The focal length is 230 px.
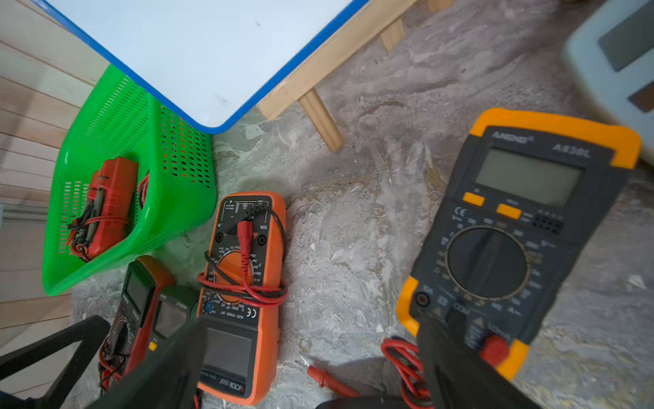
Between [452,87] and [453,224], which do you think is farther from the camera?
[452,87]

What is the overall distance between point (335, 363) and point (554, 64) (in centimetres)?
26.4

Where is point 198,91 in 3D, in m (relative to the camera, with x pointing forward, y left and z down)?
(0.174, 0.087, -0.078)

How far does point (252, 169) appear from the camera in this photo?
11.52 inches

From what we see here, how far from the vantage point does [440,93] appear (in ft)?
0.613

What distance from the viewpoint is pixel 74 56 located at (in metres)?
0.385

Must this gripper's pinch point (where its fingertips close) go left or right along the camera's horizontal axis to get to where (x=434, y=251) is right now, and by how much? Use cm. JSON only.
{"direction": "right", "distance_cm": 7.6}

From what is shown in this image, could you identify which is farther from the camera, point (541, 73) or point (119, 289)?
point (119, 289)

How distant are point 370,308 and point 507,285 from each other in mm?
98

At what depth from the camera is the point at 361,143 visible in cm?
21.7

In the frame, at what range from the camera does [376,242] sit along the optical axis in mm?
198

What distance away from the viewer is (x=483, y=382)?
0.066 metres

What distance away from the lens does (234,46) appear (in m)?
0.155

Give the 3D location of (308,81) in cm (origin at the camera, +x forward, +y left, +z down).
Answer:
(15.4, 0.4, -7.6)

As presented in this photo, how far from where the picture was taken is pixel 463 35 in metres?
0.184

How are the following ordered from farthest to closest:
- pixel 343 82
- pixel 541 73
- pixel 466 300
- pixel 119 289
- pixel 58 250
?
1. pixel 119 289
2. pixel 58 250
3. pixel 343 82
4. pixel 541 73
5. pixel 466 300

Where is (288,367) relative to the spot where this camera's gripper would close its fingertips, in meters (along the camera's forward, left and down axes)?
(0.130, 0.025, 0.102)

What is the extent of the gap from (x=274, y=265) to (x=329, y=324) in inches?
2.83

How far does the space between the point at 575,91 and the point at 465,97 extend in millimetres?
59

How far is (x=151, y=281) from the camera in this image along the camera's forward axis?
0.329 metres

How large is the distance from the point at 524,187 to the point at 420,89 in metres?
0.109

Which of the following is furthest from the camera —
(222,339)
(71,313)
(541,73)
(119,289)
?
(71,313)

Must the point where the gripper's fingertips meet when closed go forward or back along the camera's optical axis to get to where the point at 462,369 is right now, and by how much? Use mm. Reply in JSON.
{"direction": "back", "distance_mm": 22}

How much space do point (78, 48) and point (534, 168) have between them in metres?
0.610

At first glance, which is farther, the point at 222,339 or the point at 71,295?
the point at 71,295

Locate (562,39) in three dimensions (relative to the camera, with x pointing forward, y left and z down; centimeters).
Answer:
(15.2, -16.6, -10.1)

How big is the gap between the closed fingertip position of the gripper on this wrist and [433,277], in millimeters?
89
